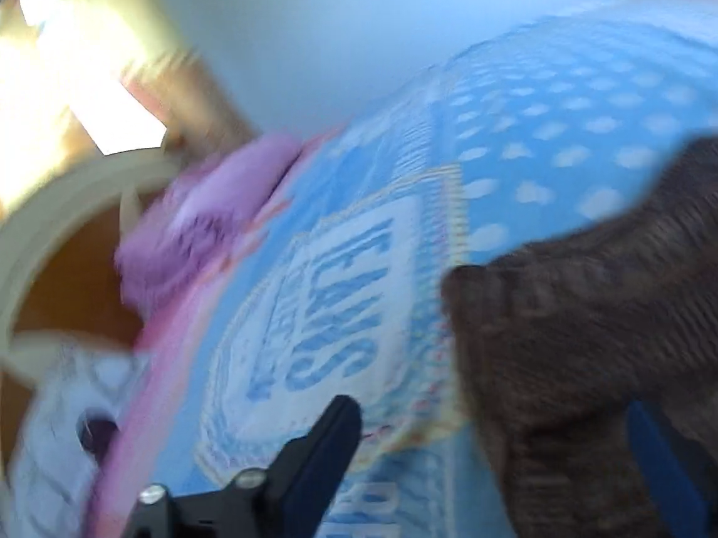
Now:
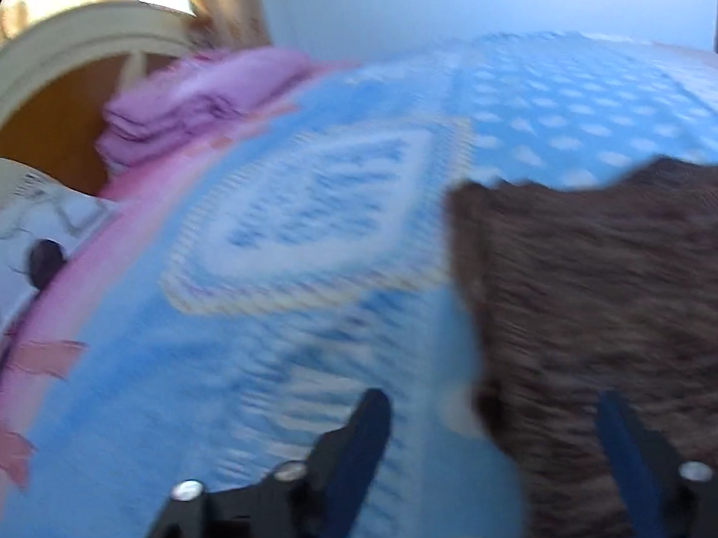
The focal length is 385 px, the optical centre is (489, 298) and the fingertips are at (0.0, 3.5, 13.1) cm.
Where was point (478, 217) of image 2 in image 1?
[476, 323]
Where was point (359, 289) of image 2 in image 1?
[370, 444]
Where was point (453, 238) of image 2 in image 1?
[457, 354]
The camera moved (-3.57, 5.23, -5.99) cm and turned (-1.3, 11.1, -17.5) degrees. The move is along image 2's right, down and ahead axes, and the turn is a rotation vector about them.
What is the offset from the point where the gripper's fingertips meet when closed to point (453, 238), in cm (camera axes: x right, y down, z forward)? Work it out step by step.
Same point in image 1: (457, 354)
Lens distortion: small
Without the rotation = (457, 354) rotated by (1.3, -11.1, 17.5) degrees = (366, 323)
Parallax in x = 366 - 453 = -87 px
Pixels from centre = 366 - 489 = -123 px
Depth = (focal length * move right - pixels from centre * move ahead) / parallax = (385 * (-3.57) - (-123) * (-5.99)) / (-87) = (-1374.45 - 736.77) / (-87) = -2111.22 / (-87) = 24.3 cm
Right of the camera = (x - centre x) * depth / focal length = (453 - 489) * 24.3 / 385 = -2.3 cm
Down from the camera = (y - centre y) * depth / focal length = (238 - 298) * 24.3 / 385 = -3.8 cm
From the fingertips = (right, down, depth) - fingertips = (-2.3, -3.8, 24.3) - (0.0, 3.5, 13.1) = (-2.3, -7.3, 11.2) cm
Would closing now pinch that exact spot? no
